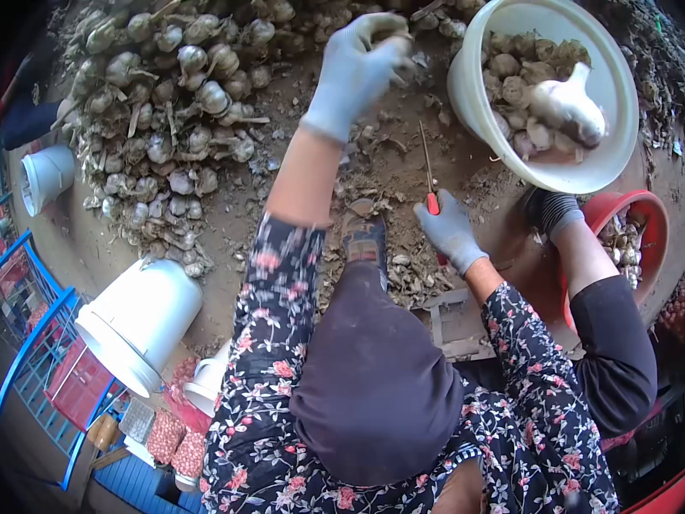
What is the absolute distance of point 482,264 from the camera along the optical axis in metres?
0.319

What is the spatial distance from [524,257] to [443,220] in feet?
1.071

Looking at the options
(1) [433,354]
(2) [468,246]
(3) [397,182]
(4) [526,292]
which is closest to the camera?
(1) [433,354]

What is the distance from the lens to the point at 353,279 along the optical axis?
327 millimetres

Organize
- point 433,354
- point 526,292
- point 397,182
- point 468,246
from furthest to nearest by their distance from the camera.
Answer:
point 526,292
point 397,182
point 468,246
point 433,354

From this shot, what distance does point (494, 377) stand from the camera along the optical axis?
36.7cm

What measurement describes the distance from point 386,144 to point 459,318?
48.1 centimetres

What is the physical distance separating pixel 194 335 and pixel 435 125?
1149mm

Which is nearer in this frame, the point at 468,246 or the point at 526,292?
the point at 468,246

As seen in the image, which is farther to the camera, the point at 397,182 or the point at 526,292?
the point at 526,292

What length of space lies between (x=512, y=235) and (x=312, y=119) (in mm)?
491

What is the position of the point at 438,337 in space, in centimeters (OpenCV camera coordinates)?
(23.0, 19.3, 58.7)

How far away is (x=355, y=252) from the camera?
1.722ft

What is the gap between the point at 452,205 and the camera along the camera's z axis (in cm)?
35.8

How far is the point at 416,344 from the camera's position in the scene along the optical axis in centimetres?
19.7

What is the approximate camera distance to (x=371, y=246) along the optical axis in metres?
0.502

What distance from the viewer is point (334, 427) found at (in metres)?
0.136

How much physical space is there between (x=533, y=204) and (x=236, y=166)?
0.618m

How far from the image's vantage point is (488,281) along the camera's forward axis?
0.314 m

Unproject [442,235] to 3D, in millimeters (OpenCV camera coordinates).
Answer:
(139, -30, 350)

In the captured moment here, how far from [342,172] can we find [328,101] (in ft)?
0.938

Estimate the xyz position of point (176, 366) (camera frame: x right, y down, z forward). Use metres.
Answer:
(-0.800, 0.510, 0.994)
